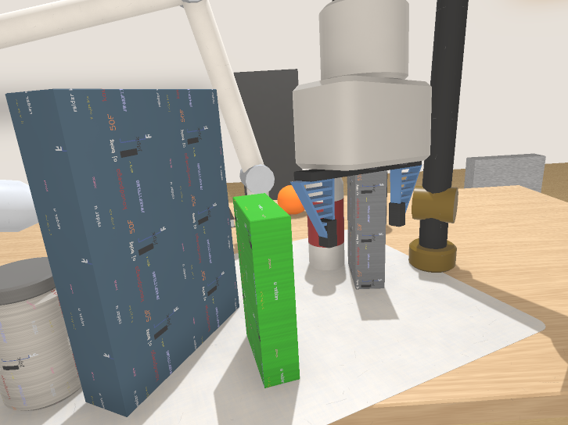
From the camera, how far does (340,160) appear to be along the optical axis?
23.5 cm

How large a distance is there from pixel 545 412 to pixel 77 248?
17.30 inches

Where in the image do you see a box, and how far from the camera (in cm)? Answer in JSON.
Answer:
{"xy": [367, 229], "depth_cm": 52.2}

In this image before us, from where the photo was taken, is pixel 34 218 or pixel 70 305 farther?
pixel 34 218

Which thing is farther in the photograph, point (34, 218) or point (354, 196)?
point (34, 218)

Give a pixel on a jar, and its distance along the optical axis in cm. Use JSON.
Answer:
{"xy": [26, 335], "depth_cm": 33.8}

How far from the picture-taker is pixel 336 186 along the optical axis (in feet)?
1.907

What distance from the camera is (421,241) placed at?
23.56 inches

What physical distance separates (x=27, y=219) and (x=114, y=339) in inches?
16.96

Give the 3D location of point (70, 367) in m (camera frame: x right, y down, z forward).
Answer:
(-0.207, 0.150, 0.369)

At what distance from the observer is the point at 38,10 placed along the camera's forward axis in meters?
0.566

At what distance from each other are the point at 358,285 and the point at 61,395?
0.376 meters

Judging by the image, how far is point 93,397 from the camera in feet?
1.182

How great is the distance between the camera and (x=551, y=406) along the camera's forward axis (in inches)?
13.59

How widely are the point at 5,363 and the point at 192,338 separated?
0.554ft

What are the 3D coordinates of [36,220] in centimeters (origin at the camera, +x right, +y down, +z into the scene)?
(-42.5, 1.4, 65.8)

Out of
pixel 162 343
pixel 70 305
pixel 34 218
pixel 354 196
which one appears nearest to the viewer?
pixel 70 305

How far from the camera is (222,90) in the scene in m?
0.657

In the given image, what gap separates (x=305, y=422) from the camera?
32.9 cm
